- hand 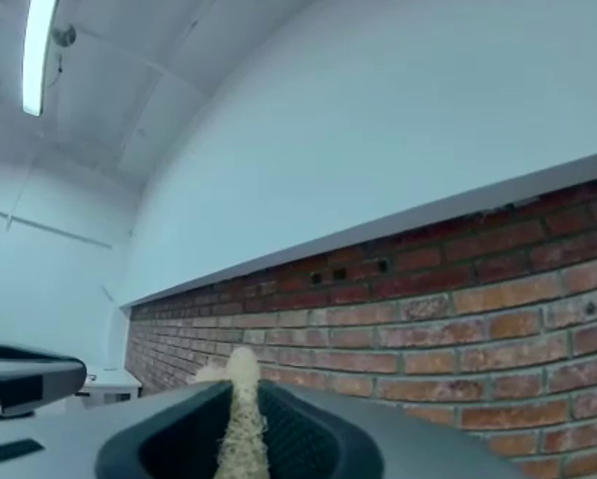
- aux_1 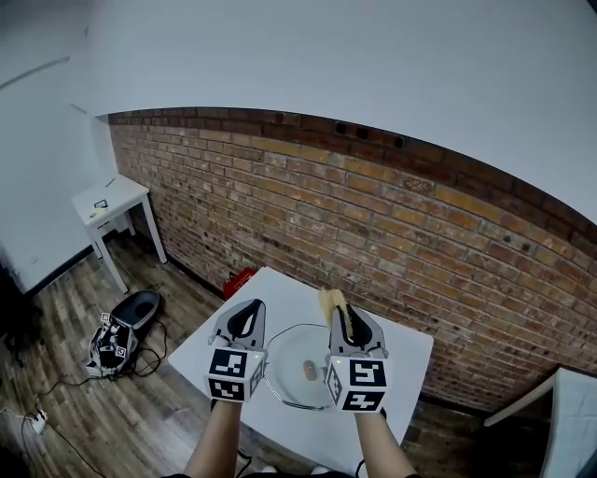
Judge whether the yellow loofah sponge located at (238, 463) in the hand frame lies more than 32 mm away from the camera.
Yes.
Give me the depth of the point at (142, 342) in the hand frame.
Its depth is about 1355 mm.
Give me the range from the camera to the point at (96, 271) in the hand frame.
Roughly 1728 mm from the viewpoint.
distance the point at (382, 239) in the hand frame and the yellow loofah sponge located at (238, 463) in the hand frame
They're about 569 mm apart.
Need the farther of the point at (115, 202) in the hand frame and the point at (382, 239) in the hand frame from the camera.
The point at (115, 202) in the hand frame is farther.
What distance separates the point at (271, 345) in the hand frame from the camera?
Depth: 653 mm.
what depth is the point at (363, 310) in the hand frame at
It's about 535 mm away.
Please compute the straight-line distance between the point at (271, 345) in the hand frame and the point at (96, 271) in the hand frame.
Looks like 2355 mm.
